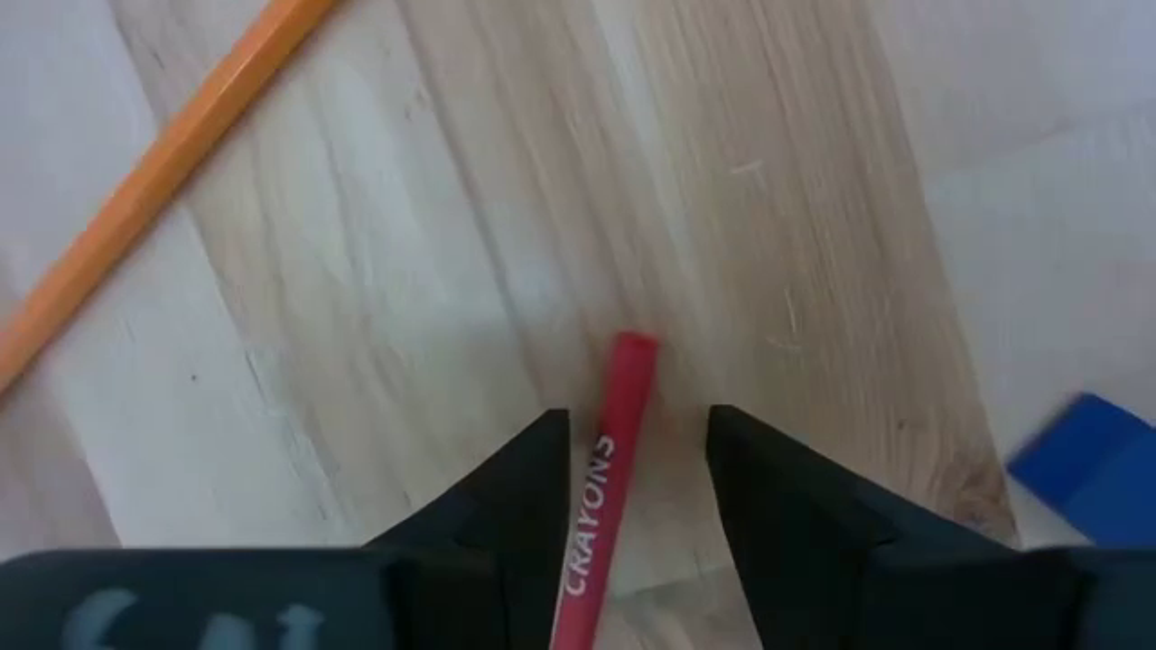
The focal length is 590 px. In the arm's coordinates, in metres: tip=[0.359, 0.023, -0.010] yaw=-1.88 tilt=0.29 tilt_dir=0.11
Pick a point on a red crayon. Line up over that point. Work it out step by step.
Red crayon: at (602, 472)
Where the gripper would land: (638, 432)
Offset right in the image ≈ -0.006 m
Offset up in the image ≈ -0.006 m
Image right, in the arm's axes = (cos(yaw), sin(yaw)) = (cos(-1.88), sin(-1.88)) = (-0.304, -0.953)
Image up, in the arm's axes = (-sin(yaw), cos(yaw)) = (0.953, -0.304)
Move = offset right · image right + offset up · image up = -0.006 · (-0.304, -0.953) + (-0.006) · (0.953, -0.304) = (-0.004, 0.008) m
New position = tip + move = (0.359, 0.023) + (-0.004, 0.008) = (0.355, 0.031) m
Distance to move = √((-0.004)² + 0.008²) = 0.009 m
Lined up to begin with (within 0.02 m)? 0.009 < 0.02, so yes
